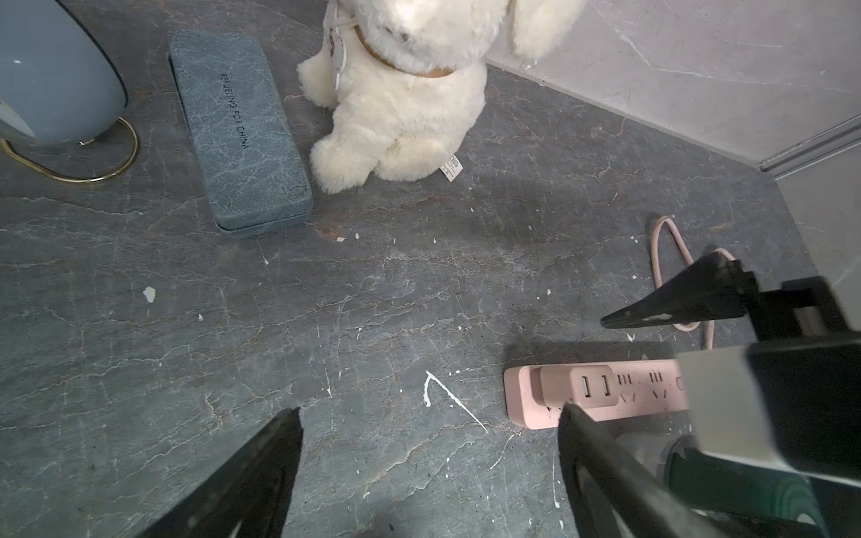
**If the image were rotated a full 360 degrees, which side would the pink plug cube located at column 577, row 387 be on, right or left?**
right

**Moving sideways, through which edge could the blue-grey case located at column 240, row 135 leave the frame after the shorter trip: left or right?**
left

